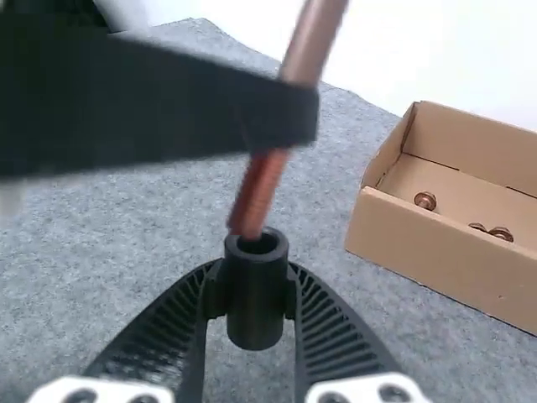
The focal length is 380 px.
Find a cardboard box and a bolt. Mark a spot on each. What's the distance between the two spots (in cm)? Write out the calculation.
Cardboard box: at (474, 161), depth ≈ 40.9 cm
Bolt: at (424, 199), depth ≈ 35.6 cm
Difference in the image plane ≈ 8.5 cm
Depth difference = 40.9 - 35.6 = 5.3 cm
Distance = √(difference in the image plane² + depth difference²) = √(8.5² + 5.3²) = 10.0 cm
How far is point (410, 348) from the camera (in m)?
0.26
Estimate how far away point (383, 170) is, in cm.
38.2
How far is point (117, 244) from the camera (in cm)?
30.2
